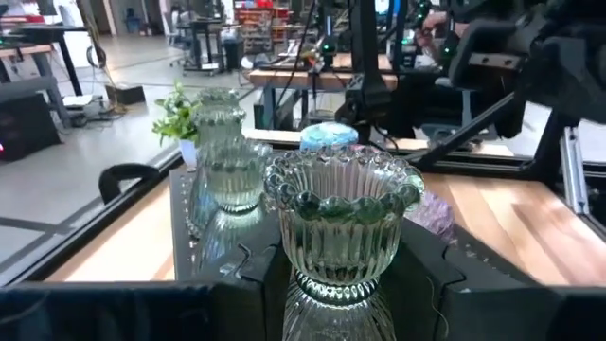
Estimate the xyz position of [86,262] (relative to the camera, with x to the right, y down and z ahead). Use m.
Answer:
(-0.288, 0.117, 0.400)

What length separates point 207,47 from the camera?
5.246m

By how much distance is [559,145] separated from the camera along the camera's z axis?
1.779ft

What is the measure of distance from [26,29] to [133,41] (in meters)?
2.611

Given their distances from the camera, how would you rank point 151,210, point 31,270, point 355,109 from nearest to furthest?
point 31,270
point 151,210
point 355,109

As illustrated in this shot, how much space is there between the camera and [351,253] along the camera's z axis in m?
0.072

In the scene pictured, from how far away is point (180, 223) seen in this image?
255 millimetres

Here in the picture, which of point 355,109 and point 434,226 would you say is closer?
point 434,226

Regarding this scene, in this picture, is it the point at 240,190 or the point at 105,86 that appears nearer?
the point at 240,190

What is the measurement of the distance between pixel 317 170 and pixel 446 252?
41 mm

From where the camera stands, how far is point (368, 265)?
7.4cm

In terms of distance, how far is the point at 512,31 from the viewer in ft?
0.909

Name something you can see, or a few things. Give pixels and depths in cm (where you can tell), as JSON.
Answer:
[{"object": "blue-topped holder", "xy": [329, 134], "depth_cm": 32.7}, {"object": "black mesh tray", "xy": [185, 227]}, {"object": "clear holder", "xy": [340, 220]}, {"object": "small green potted plant", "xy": [178, 117], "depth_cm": 57.5}]

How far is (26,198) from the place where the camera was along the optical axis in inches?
83.85

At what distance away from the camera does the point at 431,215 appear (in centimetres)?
20.3

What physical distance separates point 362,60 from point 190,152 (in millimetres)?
371

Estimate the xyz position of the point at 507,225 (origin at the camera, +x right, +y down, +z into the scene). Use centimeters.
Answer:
(31.1, 8.0, 46.7)

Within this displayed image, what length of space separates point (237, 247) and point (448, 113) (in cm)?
191.0
